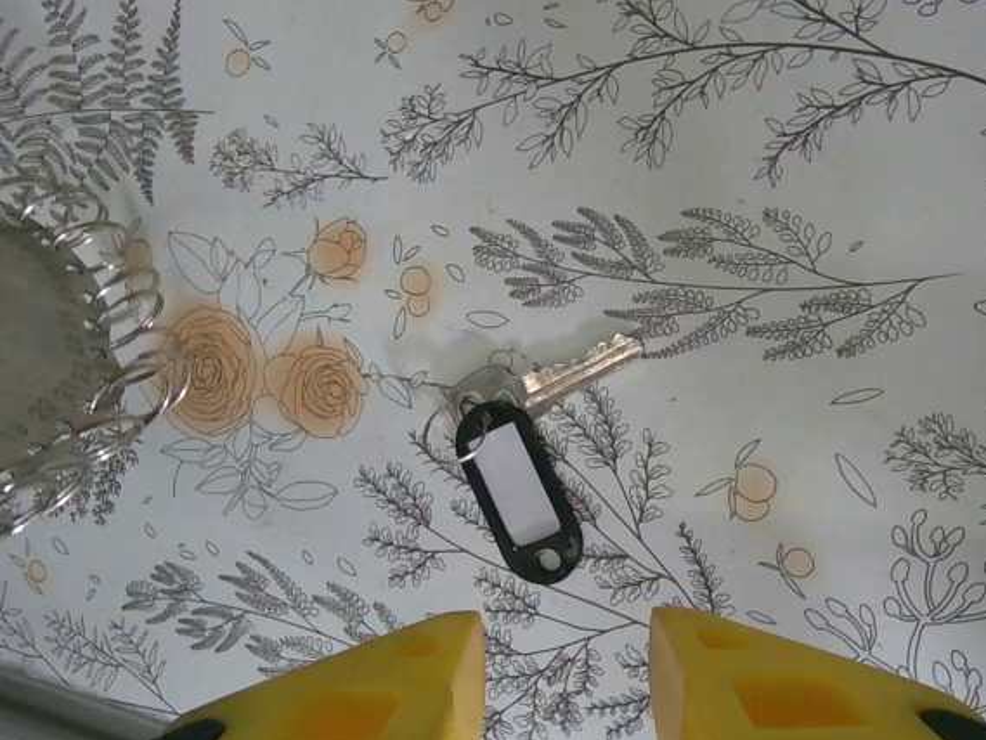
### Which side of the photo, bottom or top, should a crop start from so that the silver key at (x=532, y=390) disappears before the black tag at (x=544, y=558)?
top

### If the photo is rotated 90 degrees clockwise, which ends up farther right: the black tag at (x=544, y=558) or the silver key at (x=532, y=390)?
the silver key

